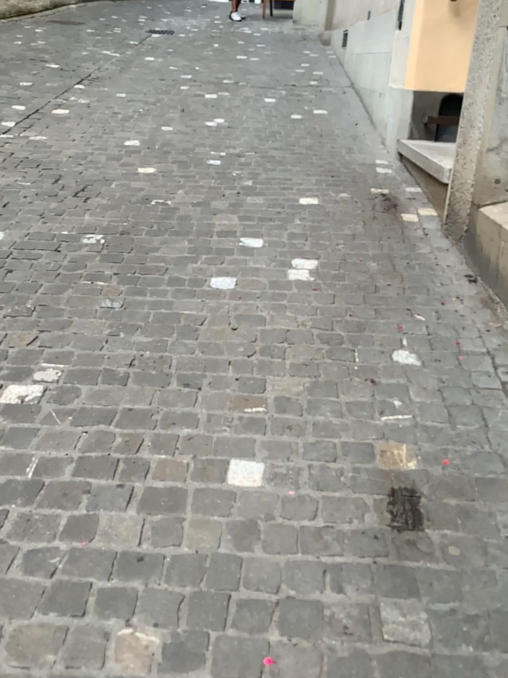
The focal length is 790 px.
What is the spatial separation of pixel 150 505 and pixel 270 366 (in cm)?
75

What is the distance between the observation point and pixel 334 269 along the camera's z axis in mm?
3225

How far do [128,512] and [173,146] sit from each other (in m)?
3.46

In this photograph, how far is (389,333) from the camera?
273 cm

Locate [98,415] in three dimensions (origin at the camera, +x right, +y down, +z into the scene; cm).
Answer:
(-43, 21, 222)

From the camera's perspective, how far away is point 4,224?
3595 millimetres

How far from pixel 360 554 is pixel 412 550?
0.39ft

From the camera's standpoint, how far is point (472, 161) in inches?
133

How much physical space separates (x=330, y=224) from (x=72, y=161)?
1.73 m

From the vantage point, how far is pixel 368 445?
6.99 feet

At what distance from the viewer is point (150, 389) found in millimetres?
2355

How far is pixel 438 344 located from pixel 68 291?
1.36 meters

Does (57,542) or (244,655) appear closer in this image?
(244,655)

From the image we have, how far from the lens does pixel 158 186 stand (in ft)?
13.6

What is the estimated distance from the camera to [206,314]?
9.25ft

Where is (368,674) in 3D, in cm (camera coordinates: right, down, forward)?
(21, 61, 148)

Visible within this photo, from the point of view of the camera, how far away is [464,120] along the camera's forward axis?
11.1 feet

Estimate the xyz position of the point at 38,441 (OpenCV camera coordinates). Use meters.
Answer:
(-0.57, 0.27, 2.10)

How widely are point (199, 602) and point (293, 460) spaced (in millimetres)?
533
